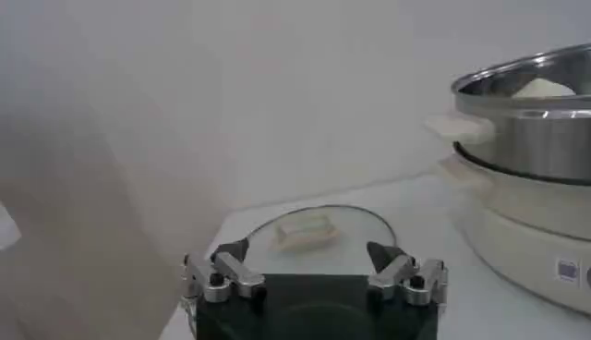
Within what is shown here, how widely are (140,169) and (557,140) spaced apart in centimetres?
74.4

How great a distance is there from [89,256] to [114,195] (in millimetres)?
228

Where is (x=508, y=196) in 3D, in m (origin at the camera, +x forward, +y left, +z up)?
(0.307, -0.218, -0.027)

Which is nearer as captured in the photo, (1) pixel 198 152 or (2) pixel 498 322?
(2) pixel 498 322

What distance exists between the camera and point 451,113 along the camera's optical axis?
0.348 m

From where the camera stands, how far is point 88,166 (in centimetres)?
72.5

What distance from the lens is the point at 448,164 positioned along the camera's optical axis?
14.81 inches

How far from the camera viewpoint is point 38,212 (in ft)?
2.586

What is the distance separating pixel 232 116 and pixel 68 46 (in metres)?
0.363

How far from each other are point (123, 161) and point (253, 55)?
0.398 meters

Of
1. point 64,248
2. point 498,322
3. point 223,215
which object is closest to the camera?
point 498,322

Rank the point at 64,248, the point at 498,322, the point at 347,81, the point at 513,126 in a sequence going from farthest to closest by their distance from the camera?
the point at 64,248, the point at 347,81, the point at 498,322, the point at 513,126

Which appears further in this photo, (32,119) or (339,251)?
(32,119)

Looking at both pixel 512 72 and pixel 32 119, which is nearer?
pixel 512 72

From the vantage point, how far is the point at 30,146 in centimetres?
71.7

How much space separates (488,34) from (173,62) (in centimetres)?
60.3

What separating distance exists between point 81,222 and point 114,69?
421mm

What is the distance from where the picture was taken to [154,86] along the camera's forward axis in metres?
0.640

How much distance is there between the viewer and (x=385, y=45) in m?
0.568

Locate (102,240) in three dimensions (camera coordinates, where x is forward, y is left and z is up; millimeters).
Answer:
(809, 512, -188)

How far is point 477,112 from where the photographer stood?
0.304m

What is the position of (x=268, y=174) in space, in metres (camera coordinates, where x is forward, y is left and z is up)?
(0.692, 0.057, -0.009)

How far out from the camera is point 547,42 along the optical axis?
546 millimetres
